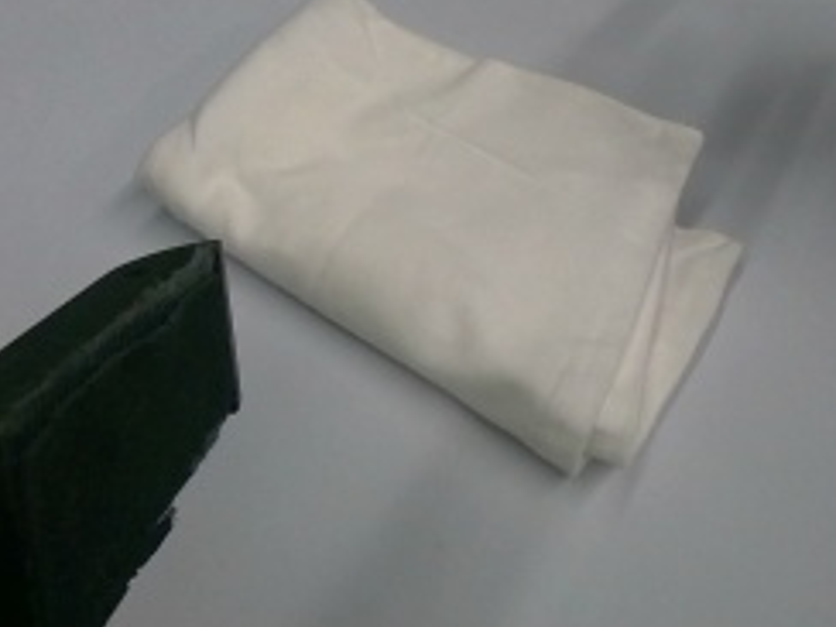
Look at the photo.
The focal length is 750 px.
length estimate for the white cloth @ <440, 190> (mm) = 211
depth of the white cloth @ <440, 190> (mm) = 290
